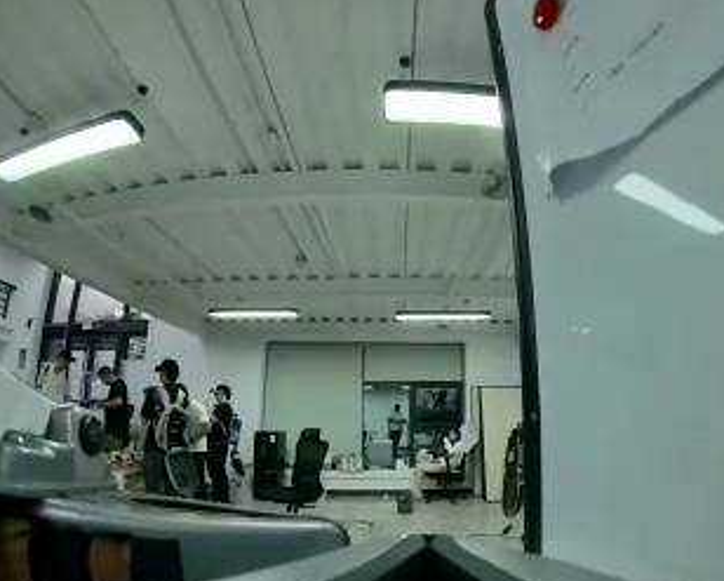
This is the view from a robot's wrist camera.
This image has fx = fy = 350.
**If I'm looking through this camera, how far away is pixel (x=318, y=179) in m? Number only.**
2.56

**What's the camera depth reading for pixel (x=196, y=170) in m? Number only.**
2.59

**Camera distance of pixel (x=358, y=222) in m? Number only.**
3.17

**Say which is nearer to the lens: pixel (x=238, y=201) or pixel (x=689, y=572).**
pixel (x=689, y=572)

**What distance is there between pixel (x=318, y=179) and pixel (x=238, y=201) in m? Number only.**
0.60

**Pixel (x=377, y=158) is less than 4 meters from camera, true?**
Yep.

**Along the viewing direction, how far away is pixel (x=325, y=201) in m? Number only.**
2.61

